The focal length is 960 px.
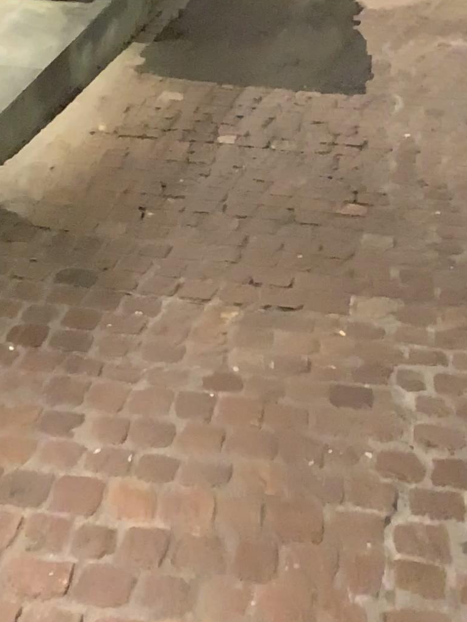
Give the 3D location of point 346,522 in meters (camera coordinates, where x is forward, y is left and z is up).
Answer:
(1.75, -0.21, -0.39)

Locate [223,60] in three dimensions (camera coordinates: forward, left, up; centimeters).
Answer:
(423, 5, 110)

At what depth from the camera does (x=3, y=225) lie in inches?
109

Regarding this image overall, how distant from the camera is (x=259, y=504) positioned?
1789 mm

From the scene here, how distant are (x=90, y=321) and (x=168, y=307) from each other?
0.20m

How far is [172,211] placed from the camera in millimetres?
2898

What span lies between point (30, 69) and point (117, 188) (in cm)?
84

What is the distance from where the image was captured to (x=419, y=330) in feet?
7.75

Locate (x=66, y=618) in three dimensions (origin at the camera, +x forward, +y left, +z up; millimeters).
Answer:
(1538, 261, -484)

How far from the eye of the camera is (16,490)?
5.88ft

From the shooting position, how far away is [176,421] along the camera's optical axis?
1994 mm

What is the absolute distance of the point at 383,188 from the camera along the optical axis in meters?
3.12

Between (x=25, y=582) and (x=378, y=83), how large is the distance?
2.99 metres

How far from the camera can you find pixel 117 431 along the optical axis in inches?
77.1

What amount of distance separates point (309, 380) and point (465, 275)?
2.34 feet

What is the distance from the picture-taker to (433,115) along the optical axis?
3748mm
